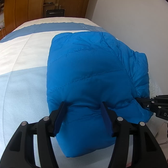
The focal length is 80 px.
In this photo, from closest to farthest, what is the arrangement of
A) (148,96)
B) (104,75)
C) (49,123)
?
(49,123) < (104,75) < (148,96)

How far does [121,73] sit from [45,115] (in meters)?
0.177

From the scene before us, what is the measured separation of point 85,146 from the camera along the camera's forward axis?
8.5 cm

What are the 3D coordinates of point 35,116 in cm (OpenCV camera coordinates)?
(-10.2, 6.8, 13.3)

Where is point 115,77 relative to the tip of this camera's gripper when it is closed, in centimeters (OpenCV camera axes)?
(5.9, -4.8, 1.0)

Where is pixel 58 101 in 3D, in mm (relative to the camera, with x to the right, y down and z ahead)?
(-42, 29, 124)

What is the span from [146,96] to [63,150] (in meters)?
0.221

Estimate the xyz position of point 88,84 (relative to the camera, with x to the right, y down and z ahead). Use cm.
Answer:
(0.7, 0.0, 12.8)

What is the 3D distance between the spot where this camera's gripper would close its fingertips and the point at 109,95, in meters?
0.048

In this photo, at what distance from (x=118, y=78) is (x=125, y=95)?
0.110ft

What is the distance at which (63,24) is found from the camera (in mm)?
511

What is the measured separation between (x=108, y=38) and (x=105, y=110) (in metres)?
0.176

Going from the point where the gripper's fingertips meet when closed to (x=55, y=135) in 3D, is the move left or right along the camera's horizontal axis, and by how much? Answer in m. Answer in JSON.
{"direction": "left", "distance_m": 0.027}

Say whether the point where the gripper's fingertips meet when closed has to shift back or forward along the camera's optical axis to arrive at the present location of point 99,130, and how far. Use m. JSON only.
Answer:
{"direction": "back", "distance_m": 0.033}

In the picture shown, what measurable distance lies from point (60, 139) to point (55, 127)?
0.048 meters

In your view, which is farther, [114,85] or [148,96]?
[148,96]

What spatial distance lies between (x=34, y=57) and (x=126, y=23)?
1.300 metres

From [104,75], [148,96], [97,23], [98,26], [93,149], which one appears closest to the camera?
[93,149]

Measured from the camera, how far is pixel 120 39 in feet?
3.519

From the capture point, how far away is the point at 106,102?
5.07 inches

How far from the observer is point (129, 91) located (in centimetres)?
13.9

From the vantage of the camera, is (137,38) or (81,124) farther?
(137,38)

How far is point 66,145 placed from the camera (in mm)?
86

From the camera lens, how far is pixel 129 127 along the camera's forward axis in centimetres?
6.0

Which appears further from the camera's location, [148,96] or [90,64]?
[148,96]

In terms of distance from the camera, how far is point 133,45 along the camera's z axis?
0.853 meters

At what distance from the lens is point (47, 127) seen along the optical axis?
0.211 ft
